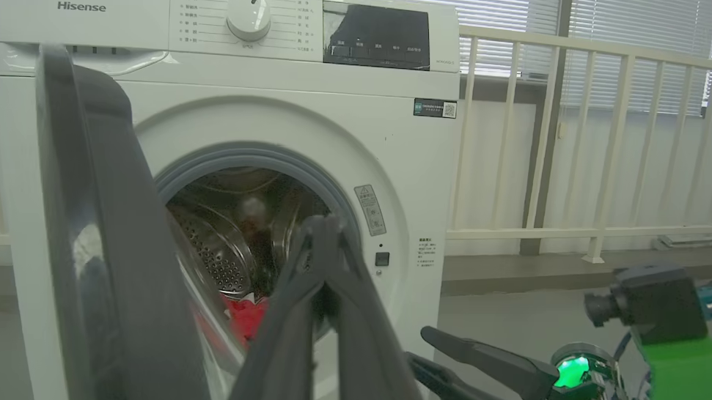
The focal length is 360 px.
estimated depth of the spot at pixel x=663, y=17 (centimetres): 179.4
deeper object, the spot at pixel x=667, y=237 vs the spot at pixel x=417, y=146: spot at pixel x=667, y=237
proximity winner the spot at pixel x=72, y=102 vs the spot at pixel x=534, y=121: spot at pixel x=72, y=102
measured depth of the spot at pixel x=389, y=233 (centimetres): 54.5
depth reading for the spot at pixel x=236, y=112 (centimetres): 45.1
